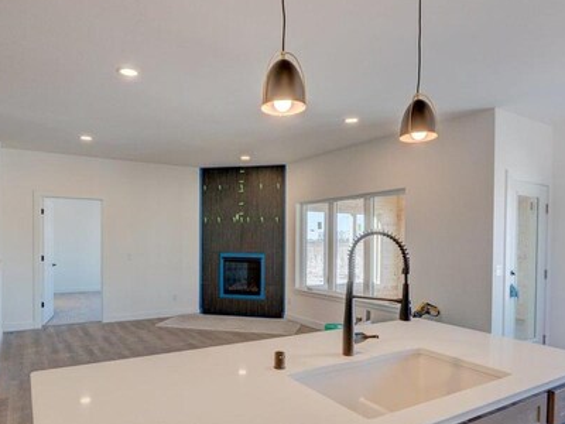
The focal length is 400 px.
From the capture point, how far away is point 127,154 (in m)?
6.12

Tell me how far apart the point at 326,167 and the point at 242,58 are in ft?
10.8

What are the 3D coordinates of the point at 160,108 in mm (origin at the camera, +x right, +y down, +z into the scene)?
(-1209, -1008, 3971)

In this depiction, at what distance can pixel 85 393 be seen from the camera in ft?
4.07

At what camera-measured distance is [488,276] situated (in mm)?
3984

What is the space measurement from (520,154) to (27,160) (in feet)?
20.8

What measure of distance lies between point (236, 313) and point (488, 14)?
574cm

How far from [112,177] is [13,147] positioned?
141 cm

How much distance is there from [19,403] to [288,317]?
4.24m

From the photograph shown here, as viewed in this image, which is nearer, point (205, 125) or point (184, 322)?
point (205, 125)

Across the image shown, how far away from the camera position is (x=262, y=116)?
4277 mm

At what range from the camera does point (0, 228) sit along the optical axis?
519 centimetres

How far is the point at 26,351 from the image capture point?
4.62 meters

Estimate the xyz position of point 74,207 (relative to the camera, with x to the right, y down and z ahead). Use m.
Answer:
(-5.34, -0.11, 10.02)

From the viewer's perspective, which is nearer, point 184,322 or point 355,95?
point 355,95

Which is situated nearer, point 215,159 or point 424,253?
point 424,253

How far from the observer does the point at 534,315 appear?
456 centimetres

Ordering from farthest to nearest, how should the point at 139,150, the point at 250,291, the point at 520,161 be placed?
the point at 250,291 → the point at 139,150 → the point at 520,161

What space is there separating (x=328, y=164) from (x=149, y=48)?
3.65 m

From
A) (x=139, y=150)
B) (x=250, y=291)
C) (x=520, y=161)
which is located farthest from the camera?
(x=250, y=291)

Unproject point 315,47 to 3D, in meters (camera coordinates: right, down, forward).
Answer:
(0.21, -1.08, 2.78)

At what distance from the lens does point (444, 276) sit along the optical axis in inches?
173

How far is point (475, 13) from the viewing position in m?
2.42
